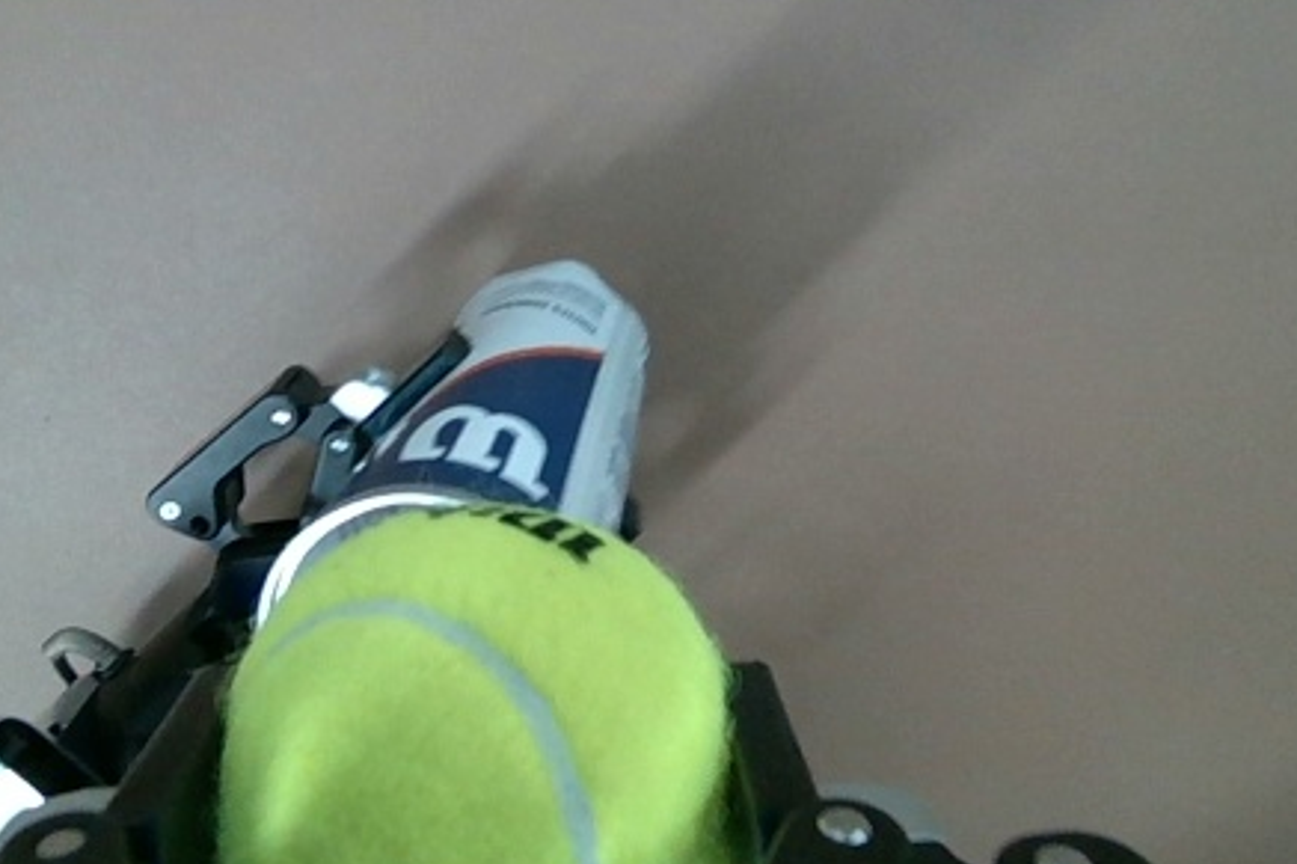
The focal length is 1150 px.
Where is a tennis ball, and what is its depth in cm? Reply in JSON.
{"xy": [476, 746], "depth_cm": 12.0}
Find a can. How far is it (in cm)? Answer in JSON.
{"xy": [529, 423], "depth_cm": 28.5}
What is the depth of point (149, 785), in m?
0.125
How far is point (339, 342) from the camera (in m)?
0.464
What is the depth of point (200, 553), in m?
0.499
